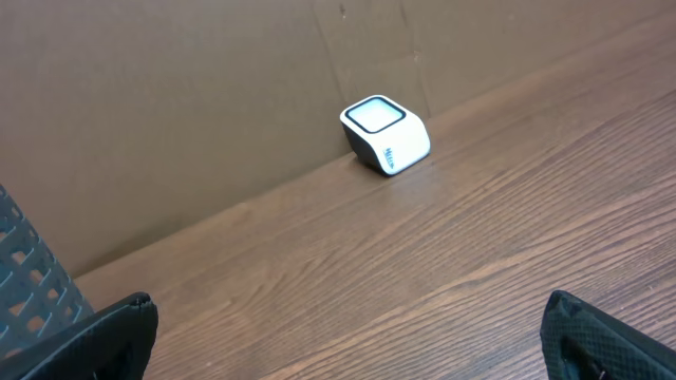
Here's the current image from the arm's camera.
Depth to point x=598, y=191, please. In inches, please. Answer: 13.2 inches
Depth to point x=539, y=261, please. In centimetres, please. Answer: 29.2 centimetres
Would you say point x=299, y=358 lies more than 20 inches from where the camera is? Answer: Nope
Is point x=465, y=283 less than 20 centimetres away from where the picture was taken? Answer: Nope
